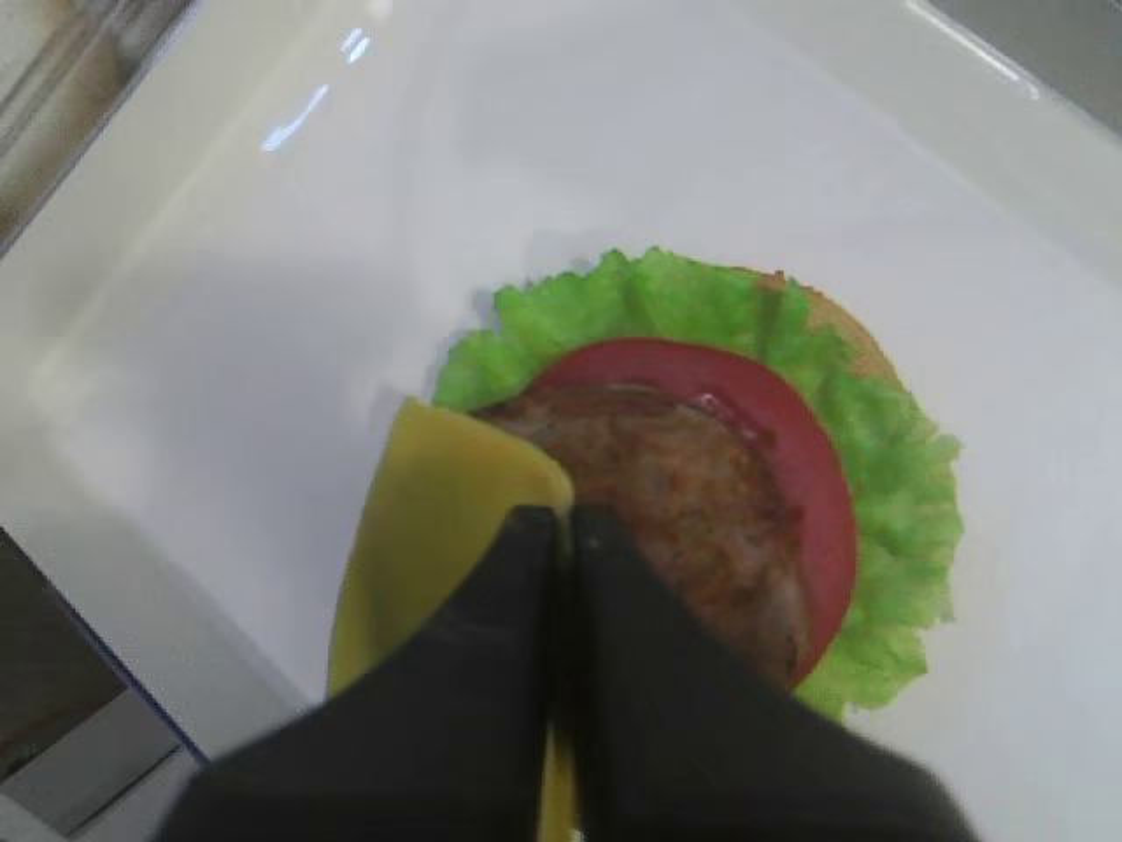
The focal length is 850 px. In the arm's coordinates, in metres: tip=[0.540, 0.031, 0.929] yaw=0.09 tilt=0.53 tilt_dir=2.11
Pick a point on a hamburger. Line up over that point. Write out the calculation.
Hamburger: at (703, 472)
Spot straight below the gripper: (650, 531)
Error right in the picture ≈ 0.016 m
Error up in the picture ≈ 0.015 m
Picture right, in the arm's axes = (cos(yaw), sin(yaw)) = (cos(0.09), sin(0.09)) = (0.996, 0.090)
Picture up, in the arm's axes = (-sin(yaw), cos(yaw)) = (-0.090, 0.996)
Move = error right * picture right + error up * picture up = 0.016 * (0.996, 0.090) + 0.015 * (-0.090, 0.996) = (0.015, 0.016) m
Target = tip + move = (0.540, 0.031) + (0.015, 0.016) = (0.555, 0.047) m
Distance to move = sqrt(0.015^2 + 0.016^2) = 0.022 m
Lined up already (within 0.02 m)? 0.022 >= 0.02, so no
